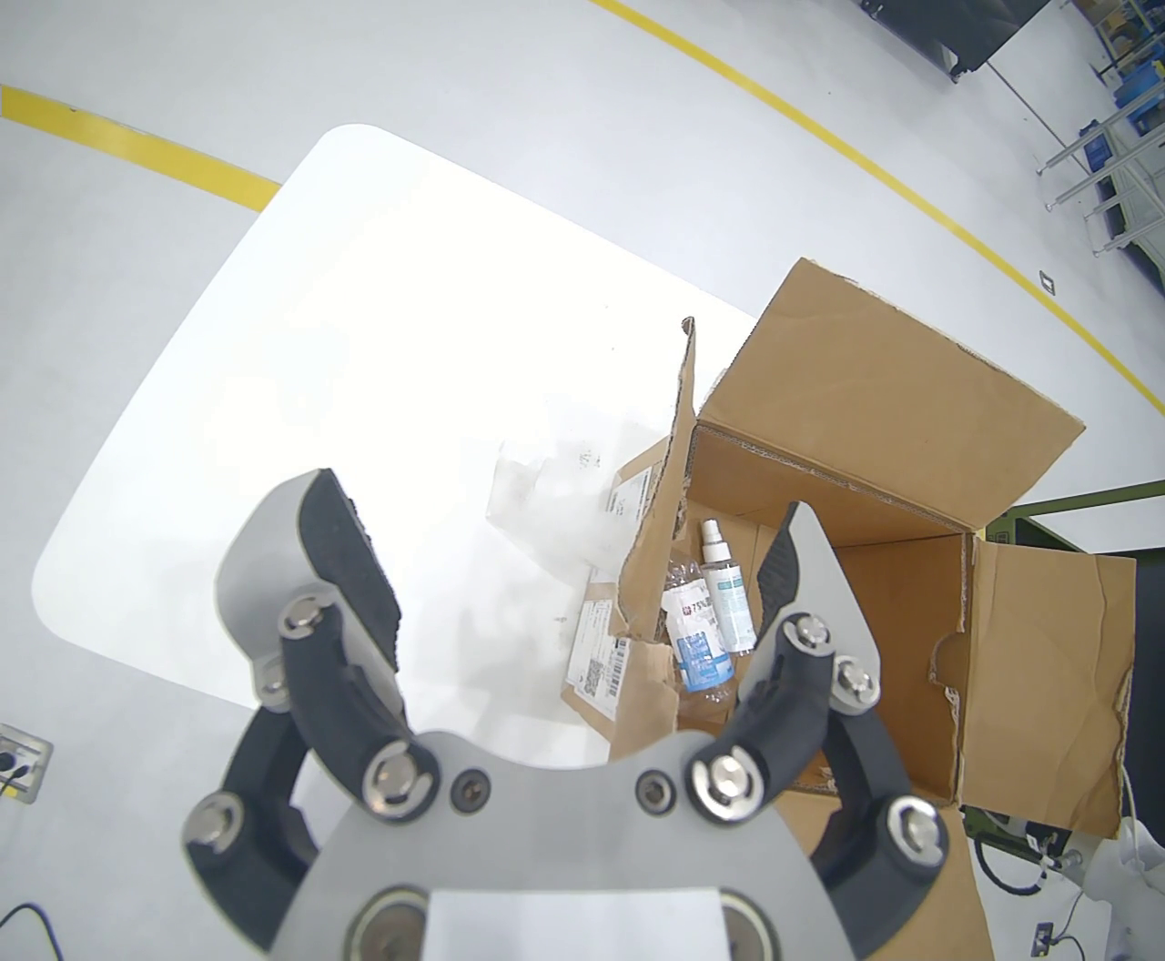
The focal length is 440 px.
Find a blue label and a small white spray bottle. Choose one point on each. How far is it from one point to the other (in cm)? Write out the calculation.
Blue label: at (695, 641), depth ≈ 38.3 cm
Small white spray bottle: at (724, 593), depth ≈ 43.0 cm
Difference in the image plane ≈ 5.3 cm
Depth difference = 43.0 - 38.3 = 4.7 cm
Straight-line distance = √(difference in the image plane² + depth difference²) = √(5.3² + 4.7²) = 7.1 cm
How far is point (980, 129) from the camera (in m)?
2.35
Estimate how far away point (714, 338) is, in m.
0.55
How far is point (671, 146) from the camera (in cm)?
149.3
